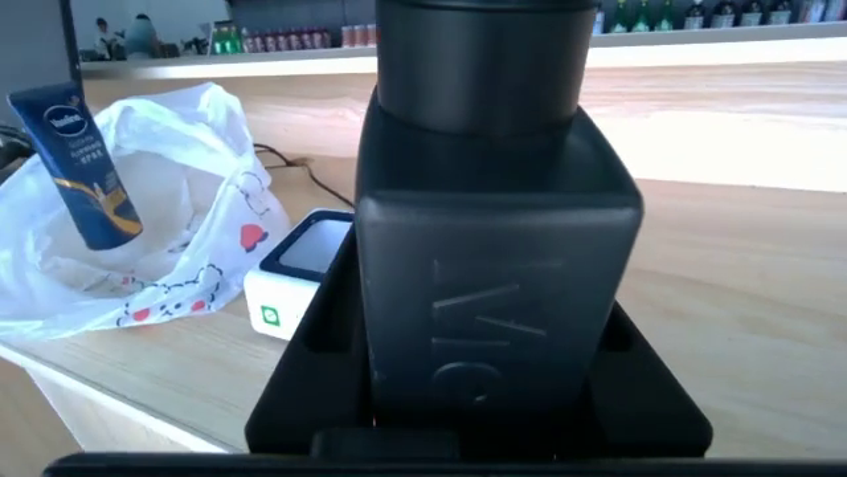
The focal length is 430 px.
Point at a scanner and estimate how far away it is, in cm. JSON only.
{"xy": [302, 272], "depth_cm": 33.4}
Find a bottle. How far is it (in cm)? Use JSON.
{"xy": [86, 172], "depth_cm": 43.9}
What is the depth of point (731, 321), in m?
0.327
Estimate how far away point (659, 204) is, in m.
0.491
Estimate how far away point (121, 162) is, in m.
0.519
